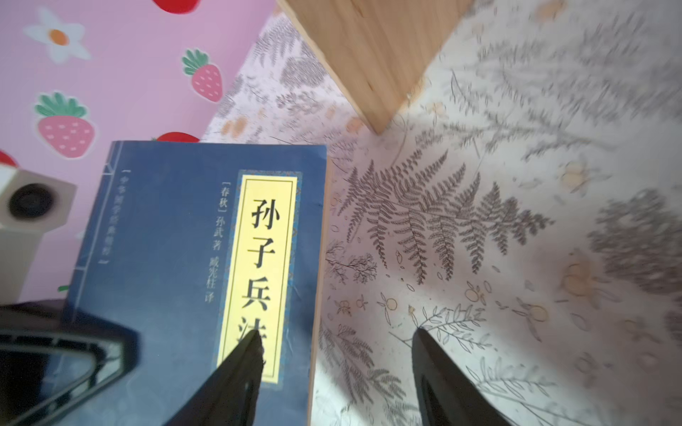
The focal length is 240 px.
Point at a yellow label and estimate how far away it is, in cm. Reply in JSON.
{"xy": [266, 207], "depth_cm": 11.9}
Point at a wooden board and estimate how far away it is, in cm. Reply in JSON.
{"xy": [375, 42], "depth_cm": 18.3}
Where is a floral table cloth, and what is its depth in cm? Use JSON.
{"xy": [505, 227], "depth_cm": 16.0}
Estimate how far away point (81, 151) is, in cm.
41.6
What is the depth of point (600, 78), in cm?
15.6
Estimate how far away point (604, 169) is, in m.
0.14
